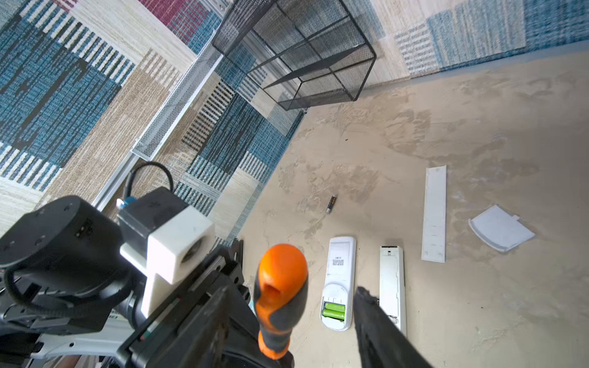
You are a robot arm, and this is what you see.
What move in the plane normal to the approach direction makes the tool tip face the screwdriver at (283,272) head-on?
0.2 cm left and 2.1 cm up.
